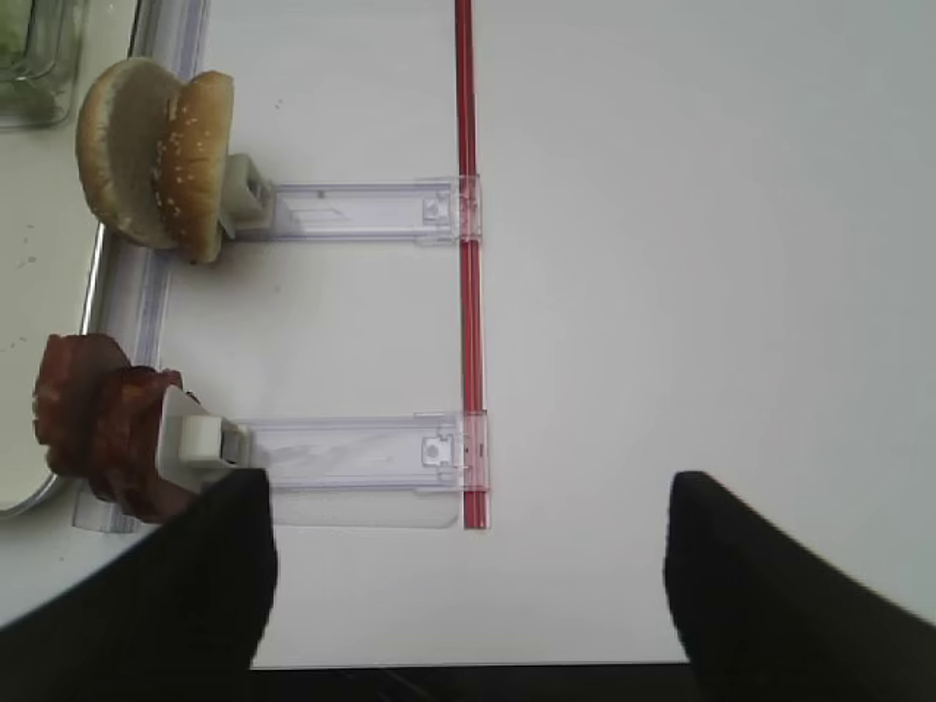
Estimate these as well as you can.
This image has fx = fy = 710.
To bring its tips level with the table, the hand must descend 223 millimeters.
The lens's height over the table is 346 millimeters.
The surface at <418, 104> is 0 millimeters above the table.
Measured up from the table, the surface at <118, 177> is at 77 millimeters.
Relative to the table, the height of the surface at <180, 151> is 83 millimeters.
